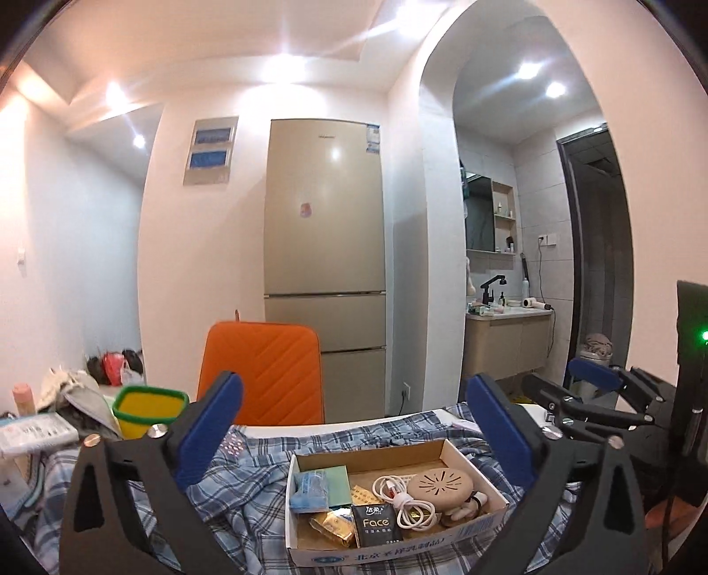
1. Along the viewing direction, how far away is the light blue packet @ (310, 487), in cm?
24.7 cm
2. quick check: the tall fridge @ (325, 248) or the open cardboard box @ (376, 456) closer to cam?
the open cardboard box
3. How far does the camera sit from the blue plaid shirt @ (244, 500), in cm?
24.5 cm
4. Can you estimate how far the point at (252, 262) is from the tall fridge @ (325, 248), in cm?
62.9 cm
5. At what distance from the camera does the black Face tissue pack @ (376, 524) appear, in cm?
20.7 cm
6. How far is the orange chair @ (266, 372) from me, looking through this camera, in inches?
26.3 in
